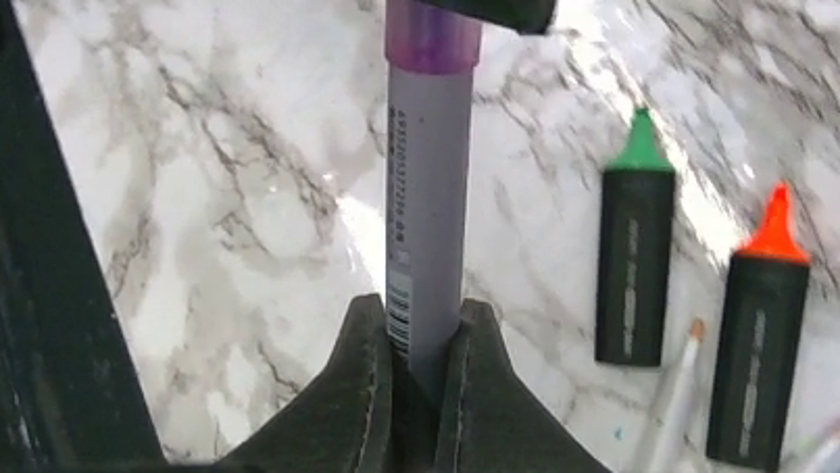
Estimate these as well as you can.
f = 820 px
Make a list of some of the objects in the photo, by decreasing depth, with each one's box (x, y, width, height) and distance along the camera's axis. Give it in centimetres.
black and green highlighter: [596, 108, 81, 259]; 30.0 cm
black and orange highlighter: [707, 183, 104, 290]; 27.9 cm

